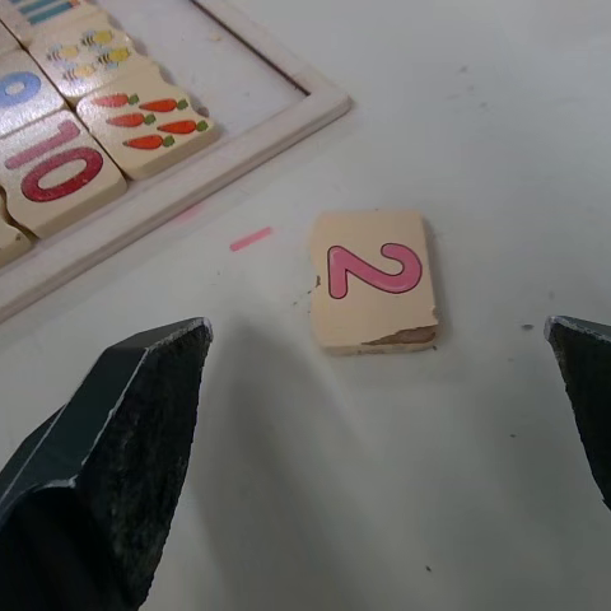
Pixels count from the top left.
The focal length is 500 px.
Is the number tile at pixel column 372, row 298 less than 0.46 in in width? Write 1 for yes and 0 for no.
0
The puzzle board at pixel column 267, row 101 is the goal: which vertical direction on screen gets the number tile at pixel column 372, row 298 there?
up
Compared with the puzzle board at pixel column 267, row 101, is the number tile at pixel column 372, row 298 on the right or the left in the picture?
right
